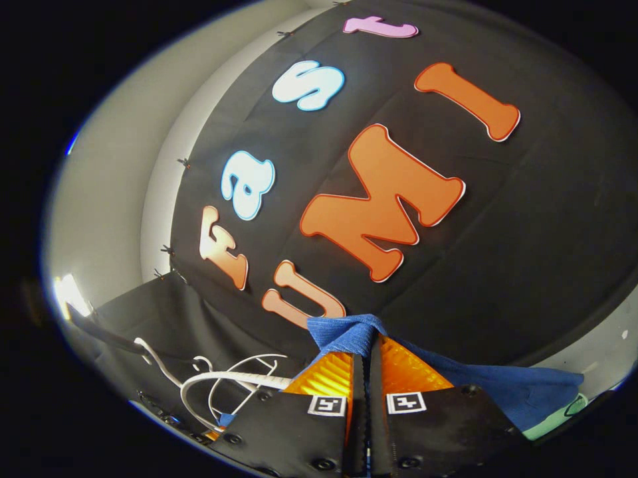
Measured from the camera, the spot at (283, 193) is 65.6 cm away.
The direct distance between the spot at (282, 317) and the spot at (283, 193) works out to 49.5 cm.
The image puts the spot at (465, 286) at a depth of 50.7 cm.
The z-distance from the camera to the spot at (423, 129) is 43.5 cm.
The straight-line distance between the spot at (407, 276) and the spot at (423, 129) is 46.9 cm.
